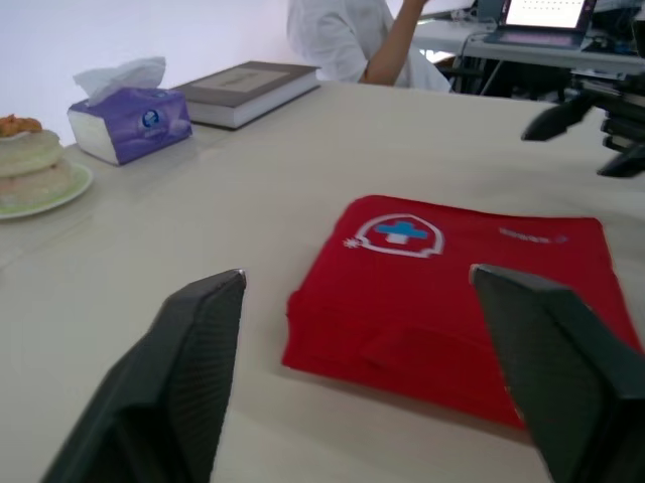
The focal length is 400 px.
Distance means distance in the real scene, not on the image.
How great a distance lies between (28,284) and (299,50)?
0.884 m

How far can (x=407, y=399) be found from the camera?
21.1cm

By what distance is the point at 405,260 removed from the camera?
0.245 meters

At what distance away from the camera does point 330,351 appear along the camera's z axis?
0.702 feet

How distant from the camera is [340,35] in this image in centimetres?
95.1

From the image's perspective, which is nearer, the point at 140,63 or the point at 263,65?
the point at 140,63

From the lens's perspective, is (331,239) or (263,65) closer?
(331,239)

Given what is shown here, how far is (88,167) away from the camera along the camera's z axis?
46.3 centimetres

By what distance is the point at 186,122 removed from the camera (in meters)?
0.536

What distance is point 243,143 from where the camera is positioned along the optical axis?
0.523 metres

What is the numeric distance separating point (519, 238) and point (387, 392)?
0.138 meters

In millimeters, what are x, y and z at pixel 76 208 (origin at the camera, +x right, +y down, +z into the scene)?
(-244, -34, 385)

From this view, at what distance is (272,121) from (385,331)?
465 millimetres

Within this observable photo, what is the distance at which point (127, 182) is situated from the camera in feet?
1.419

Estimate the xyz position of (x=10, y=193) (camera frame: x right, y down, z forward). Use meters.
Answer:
(-0.300, -0.048, 0.373)

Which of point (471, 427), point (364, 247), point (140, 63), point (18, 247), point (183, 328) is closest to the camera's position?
point (183, 328)

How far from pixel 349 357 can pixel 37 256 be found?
0.276m
